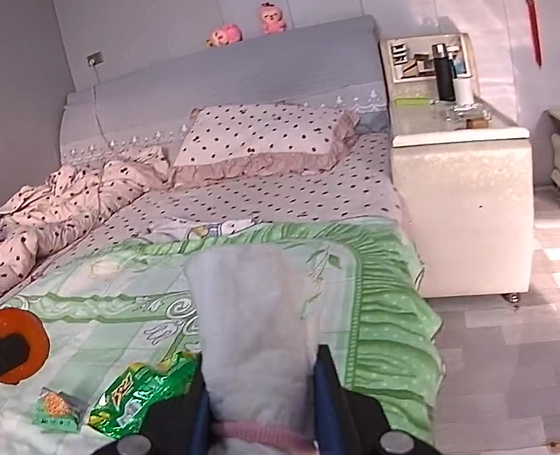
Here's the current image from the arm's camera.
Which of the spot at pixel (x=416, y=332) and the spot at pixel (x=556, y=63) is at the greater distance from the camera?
The spot at pixel (x=556, y=63) is further away.

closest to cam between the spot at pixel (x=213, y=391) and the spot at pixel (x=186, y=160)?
the spot at pixel (x=213, y=391)

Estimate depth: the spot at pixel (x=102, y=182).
It's 1.86 m away.

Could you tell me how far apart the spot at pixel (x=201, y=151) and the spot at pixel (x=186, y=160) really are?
Roughly 0.08 m in a straight line.

